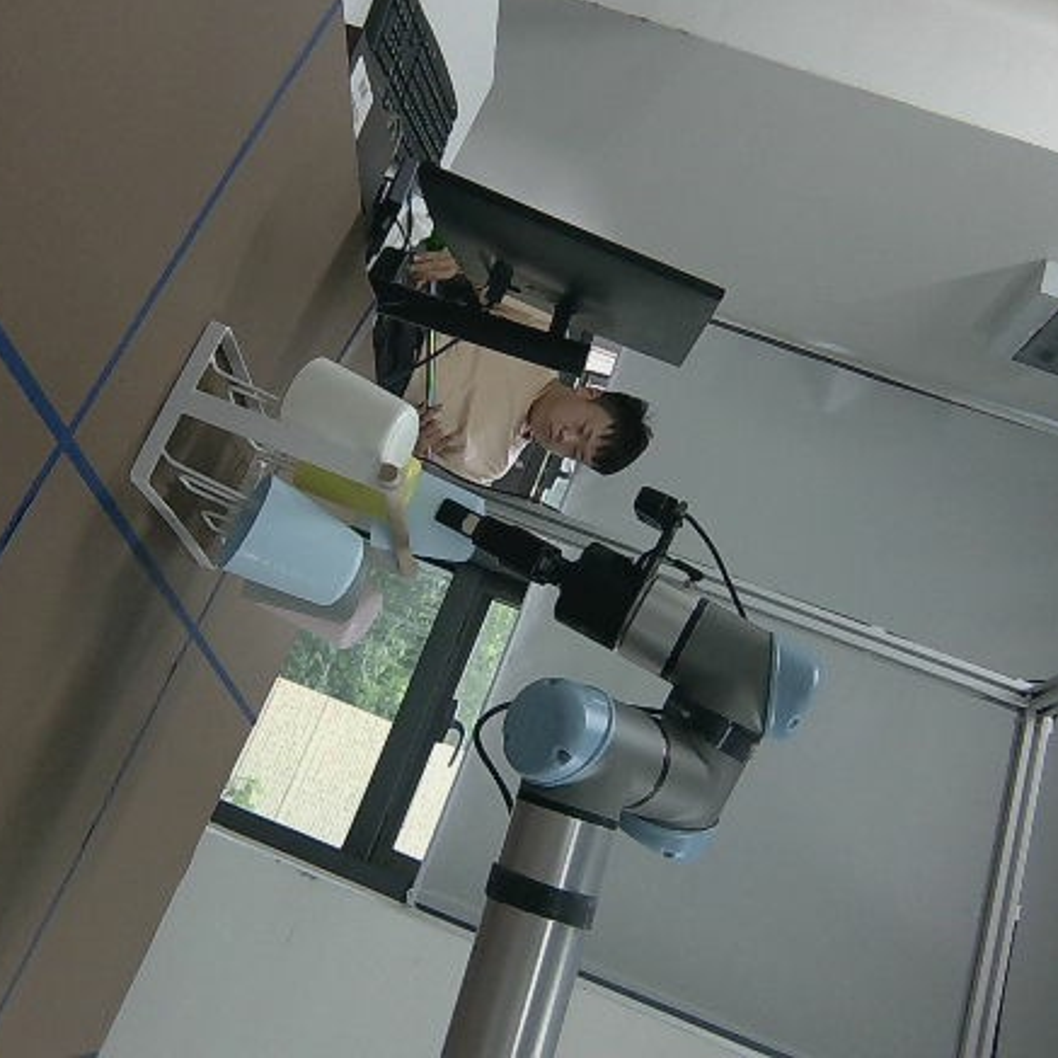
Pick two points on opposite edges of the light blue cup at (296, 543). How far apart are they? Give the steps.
Physical span ≈ 6.7 cm
Edges: (276, 590), (316, 501)
Span in the image = sqrt((316 - 276)^2 + (590 - 501)^2) = 98 px
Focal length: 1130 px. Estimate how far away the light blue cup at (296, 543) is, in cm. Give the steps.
Distance = focal length * physical span / span in the image = 1130 * 6.7 / 98 = 77.3 cm
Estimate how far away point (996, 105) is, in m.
2.245
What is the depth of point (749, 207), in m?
2.668
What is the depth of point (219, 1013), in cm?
224.3
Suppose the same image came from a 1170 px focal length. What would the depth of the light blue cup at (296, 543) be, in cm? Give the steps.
Distance = focal length * physical span / span in the image = 1170 * 6.7 / 98 = 80.0 cm
